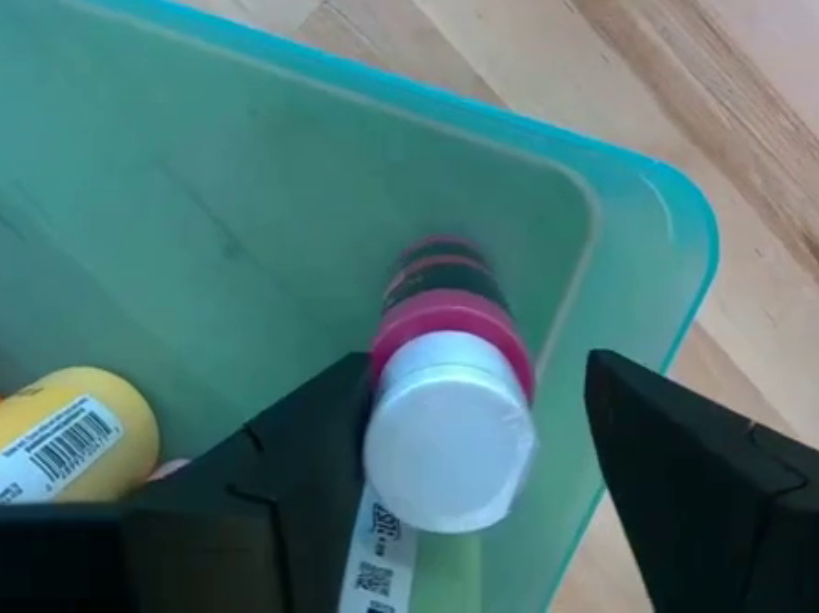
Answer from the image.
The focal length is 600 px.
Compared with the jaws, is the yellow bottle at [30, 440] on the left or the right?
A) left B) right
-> A
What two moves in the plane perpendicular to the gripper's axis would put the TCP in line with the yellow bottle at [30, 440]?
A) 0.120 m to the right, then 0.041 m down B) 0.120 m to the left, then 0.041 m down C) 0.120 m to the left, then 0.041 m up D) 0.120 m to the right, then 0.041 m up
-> B
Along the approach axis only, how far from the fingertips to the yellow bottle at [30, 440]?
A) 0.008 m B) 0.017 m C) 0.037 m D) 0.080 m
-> C
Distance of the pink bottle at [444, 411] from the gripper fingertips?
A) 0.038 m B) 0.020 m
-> B
